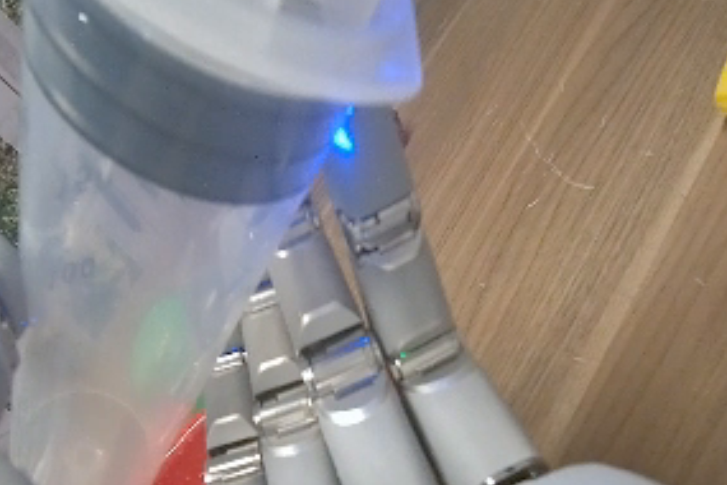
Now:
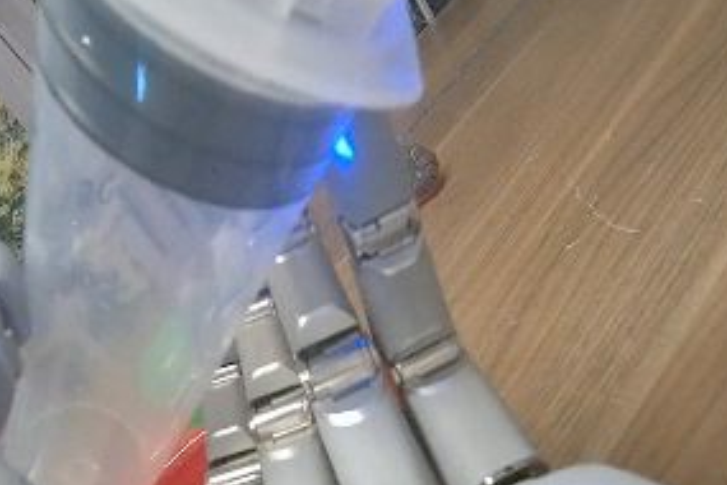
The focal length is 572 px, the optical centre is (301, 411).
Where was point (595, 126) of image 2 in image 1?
[550, 74]
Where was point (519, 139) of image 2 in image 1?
[477, 89]
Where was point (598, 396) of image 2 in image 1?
[562, 356]
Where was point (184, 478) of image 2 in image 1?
[186, 465]
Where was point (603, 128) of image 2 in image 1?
[557, 77]
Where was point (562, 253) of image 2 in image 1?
[524, 212]
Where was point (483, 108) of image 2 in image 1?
[440, 55]
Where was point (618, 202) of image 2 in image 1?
[574, 157]
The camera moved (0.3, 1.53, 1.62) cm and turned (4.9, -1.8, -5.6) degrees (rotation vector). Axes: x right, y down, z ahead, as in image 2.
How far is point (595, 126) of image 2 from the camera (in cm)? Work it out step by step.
Same point in image 1: (550, 74)
Lens distortion: small, but non-square pixels can throw off triangulation
Estimated depth ≈ 36.0 cm
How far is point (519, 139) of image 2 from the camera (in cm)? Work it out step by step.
Same point in image 1: (477, 89)
Lens distortion: small, but non-square pixels can throw off triangulation
Estimated depth ≈ 41.6 cm
